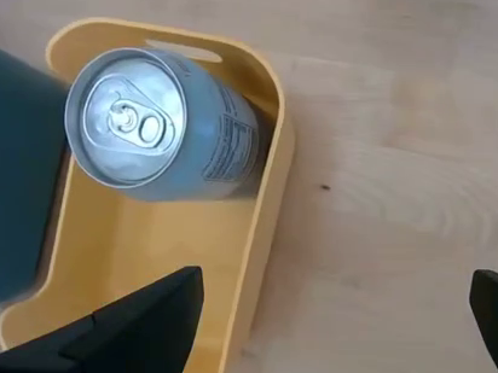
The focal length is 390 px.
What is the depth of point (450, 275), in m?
0.25
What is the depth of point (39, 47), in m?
0.31
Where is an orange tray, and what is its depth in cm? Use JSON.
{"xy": [126, 240], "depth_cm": 29.1}
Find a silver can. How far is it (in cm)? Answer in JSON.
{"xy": [167, 143], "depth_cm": 15.0}
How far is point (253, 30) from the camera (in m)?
0.27
